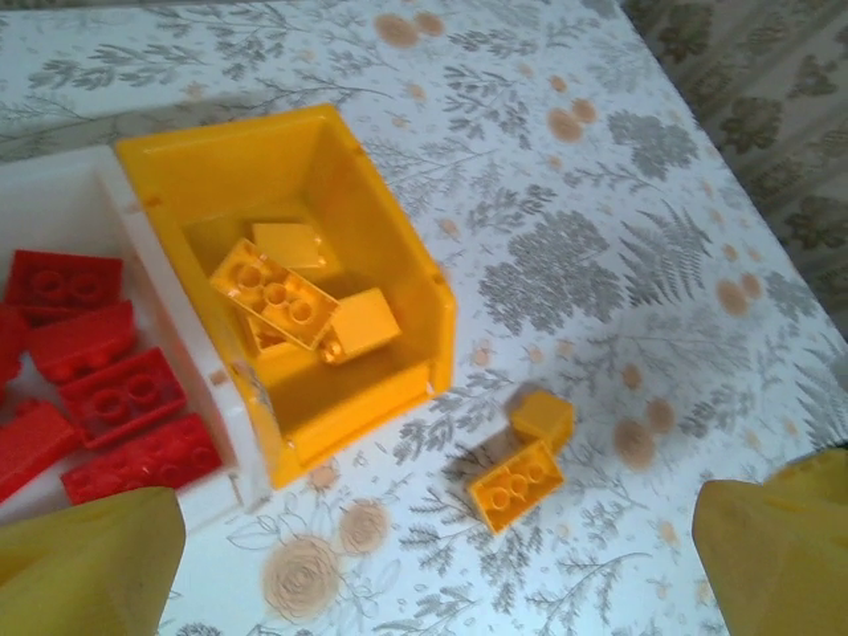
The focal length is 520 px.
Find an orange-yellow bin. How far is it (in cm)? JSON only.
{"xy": [210, 182], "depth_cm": 28.9}
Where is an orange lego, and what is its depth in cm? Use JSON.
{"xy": [522, 480], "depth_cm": 32.7}
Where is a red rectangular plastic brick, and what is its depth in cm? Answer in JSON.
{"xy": [172, 456], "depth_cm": 25.3}
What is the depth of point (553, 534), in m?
0.345
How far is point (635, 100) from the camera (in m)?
0.571
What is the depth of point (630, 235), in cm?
48.5
